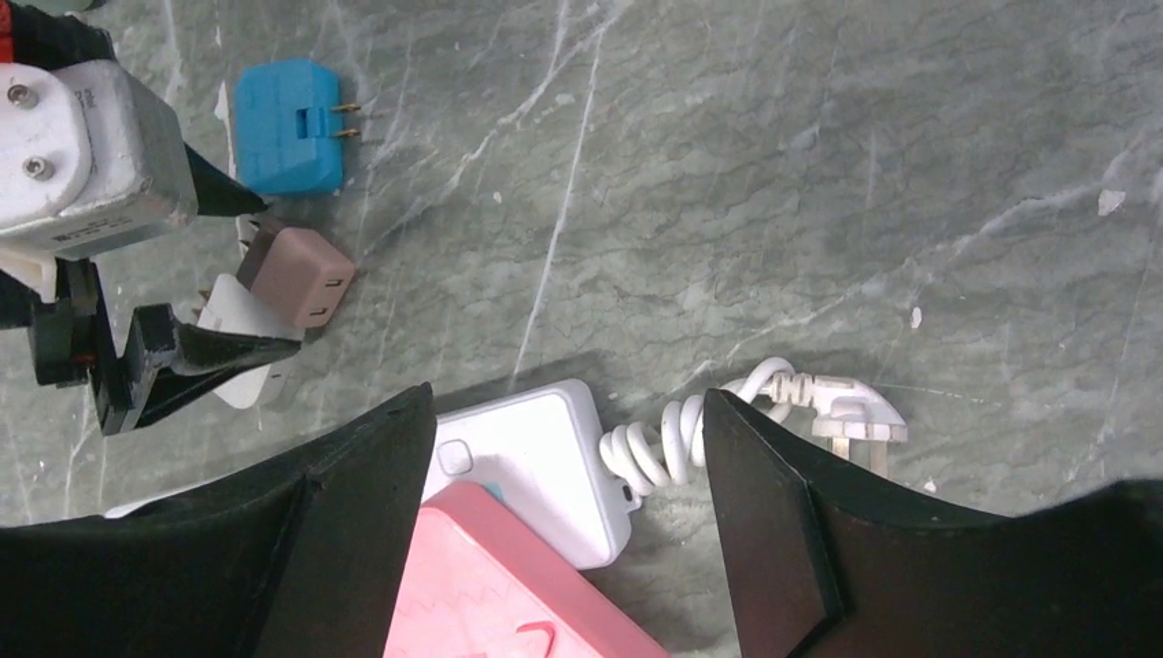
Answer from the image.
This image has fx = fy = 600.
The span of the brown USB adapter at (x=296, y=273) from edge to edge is 1.9in.
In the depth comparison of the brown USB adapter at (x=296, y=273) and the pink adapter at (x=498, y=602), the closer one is the pink adapter.
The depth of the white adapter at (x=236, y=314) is 12.4in.
